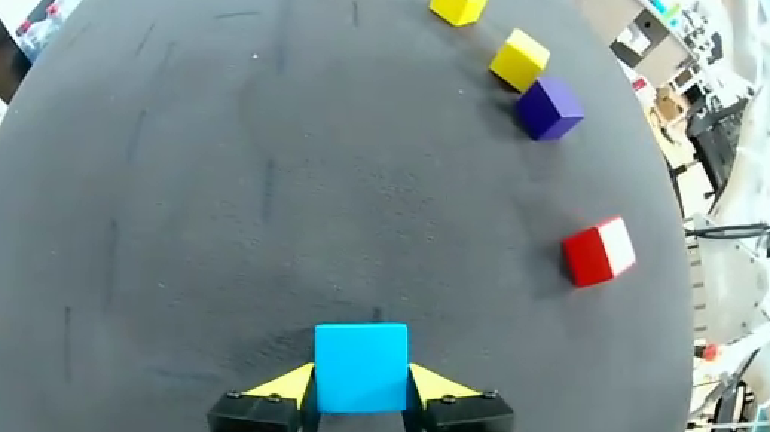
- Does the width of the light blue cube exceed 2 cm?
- yes
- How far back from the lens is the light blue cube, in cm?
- about 9.7 cm
